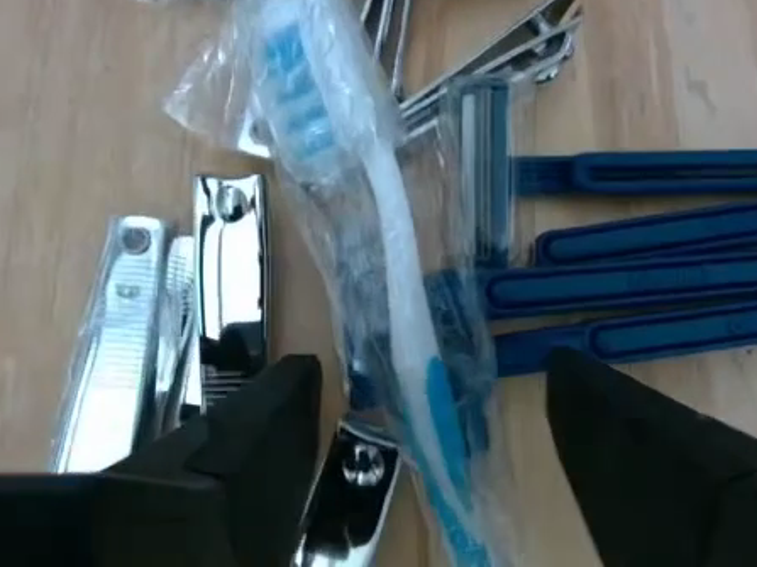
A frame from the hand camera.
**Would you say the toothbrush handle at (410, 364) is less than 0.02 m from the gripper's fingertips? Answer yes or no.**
yes

